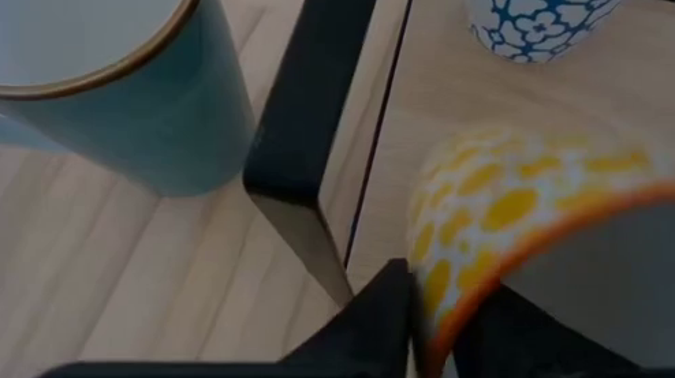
Prompt: Which way, rightward or leftward in the camera's view, must the pale teal mug at pixel (94, 51) be slid to knock into the yellow-patterned mug at pixel (514, 221)?
Response: Rightward.

Prompt: If you removed whichever of the yellow-patterned mug at pixel (514, 221) or the pale teal mug at pixel (94, 51) is further right in the image, which would remain?
Response: The pale teal mug.

